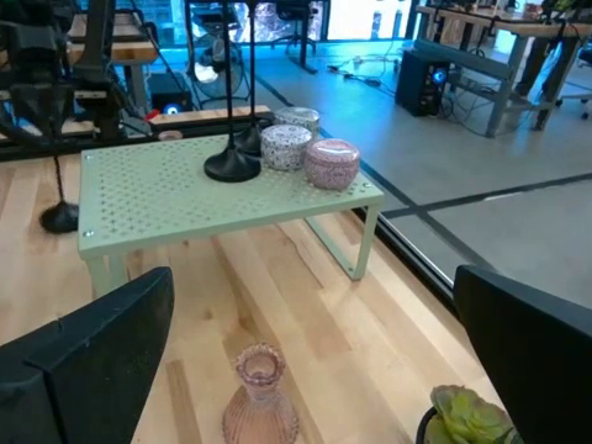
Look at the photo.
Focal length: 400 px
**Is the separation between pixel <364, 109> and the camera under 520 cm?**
Yes.

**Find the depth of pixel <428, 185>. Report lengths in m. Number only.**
2.521

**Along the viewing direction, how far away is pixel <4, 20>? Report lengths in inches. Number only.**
19.4

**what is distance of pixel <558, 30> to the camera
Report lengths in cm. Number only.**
275.3

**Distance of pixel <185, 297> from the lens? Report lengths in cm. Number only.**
48.9

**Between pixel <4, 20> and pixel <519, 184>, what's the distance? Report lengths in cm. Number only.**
276.5

